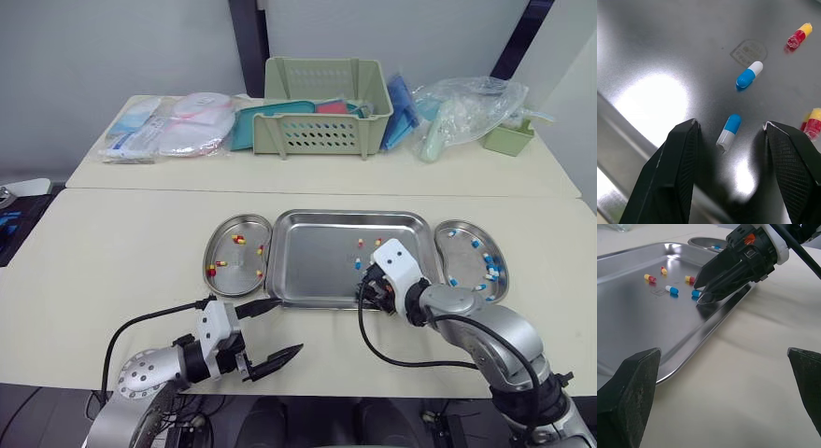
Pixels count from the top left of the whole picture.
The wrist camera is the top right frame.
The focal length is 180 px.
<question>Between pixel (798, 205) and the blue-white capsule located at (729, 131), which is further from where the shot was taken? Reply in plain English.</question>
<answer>Of the two, the blue-white capsule located at (729, 131) and pixel (798, 205), the farther is the blue-white capsule located at (729, 131).</answer>
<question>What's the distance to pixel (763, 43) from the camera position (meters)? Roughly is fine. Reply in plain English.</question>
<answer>The distance between the lens and pixel (763, 43) is 0.12 meters.</answer>
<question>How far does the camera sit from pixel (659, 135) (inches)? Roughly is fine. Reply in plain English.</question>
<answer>From the lens, pixel (659, 135) is about 4 inches away.</answer>
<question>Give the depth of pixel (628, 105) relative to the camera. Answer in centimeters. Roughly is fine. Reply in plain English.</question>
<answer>From where the picture was taken, pixel (628, 105) is about 11 centimeters away.</answer>
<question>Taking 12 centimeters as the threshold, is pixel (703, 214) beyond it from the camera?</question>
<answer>No</answer>
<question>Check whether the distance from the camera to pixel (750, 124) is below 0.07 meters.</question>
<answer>No</answer>
